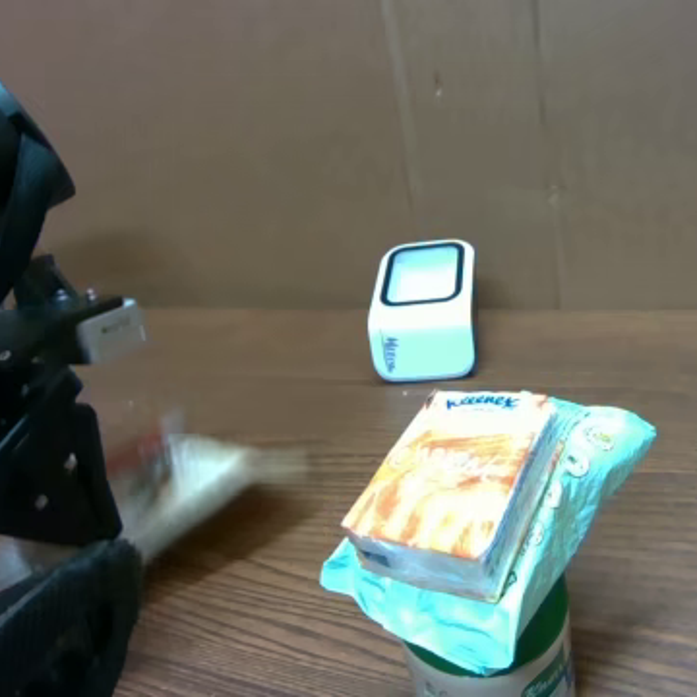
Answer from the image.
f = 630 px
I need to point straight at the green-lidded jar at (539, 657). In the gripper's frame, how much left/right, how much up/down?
right 1.3 in, down 4.6 in

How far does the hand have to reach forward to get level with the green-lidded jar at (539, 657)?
around 3.1 in

